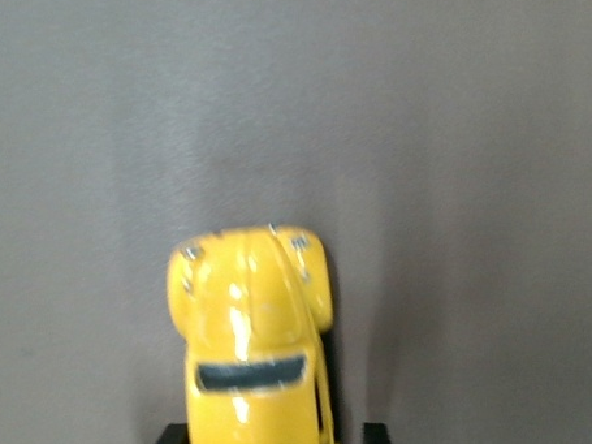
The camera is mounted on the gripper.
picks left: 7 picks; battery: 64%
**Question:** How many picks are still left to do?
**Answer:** There are 7 picks left.

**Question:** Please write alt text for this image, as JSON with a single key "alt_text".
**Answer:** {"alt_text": "Top-down view of a glossy yellow toy car with a dark windshield on a plain grey surface."}

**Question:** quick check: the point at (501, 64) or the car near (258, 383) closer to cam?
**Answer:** The car near (258, 383).

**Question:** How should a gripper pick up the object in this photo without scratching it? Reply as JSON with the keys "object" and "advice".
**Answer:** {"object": "yellow toy car", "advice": "Grip it gently by both sides of the body with soft fingertips, then lift it straight up so it doesn't roll or scrape."}

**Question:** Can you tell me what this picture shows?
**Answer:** A shiny yellow toy car with a rounded hood sits on a plain grey surface, seen from above and partly cut off at the bottom edge.

